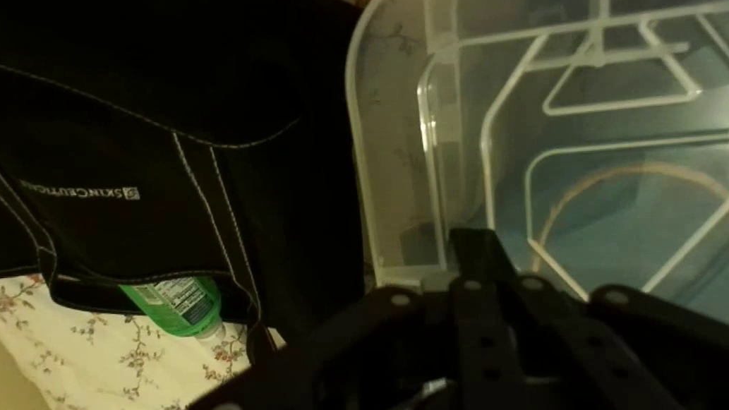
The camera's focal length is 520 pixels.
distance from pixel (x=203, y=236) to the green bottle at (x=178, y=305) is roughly 11.4 cm
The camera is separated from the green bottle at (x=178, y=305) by 48.3 cm.
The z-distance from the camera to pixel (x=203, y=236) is 40.5 cm.
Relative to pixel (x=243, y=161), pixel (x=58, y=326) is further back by 28.7 cm.
